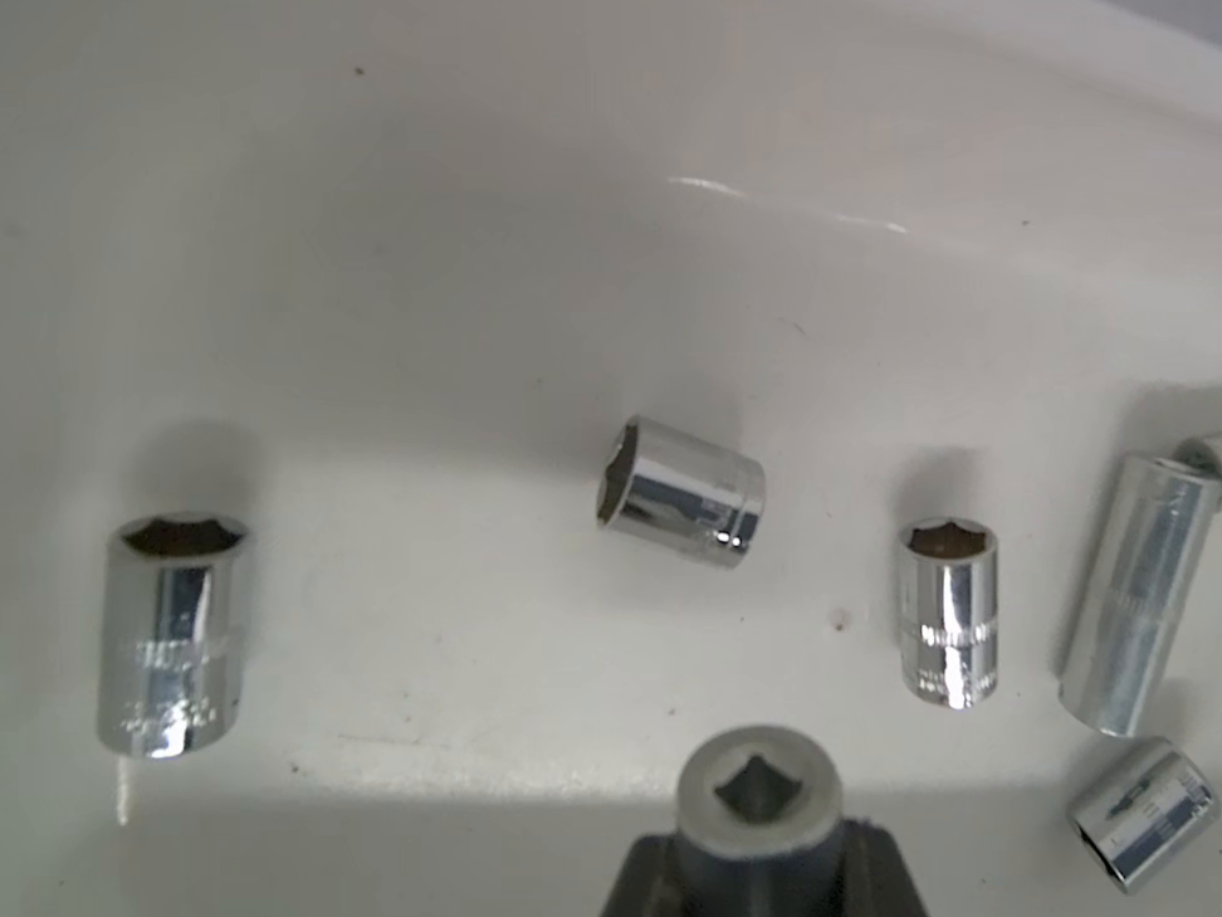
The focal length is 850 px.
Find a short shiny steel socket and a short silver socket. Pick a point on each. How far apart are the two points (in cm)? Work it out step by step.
Short shiny steel socket: at (179, 557), depth ≈ 10.2 cm
Short silver socket: at (682, 489), depth ≈ 12.1 cm
Difference across the image ≈ 6.0 cm
Depth difference = 12.1 − 10.2 = 1.9 cm
Straight-line distance = √(difference across the image² + depth difference²) = √(6.0² + 1.9²) = 6.3 cm
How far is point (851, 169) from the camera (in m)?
0.128
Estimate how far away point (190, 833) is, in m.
0.121
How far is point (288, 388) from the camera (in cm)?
11.2
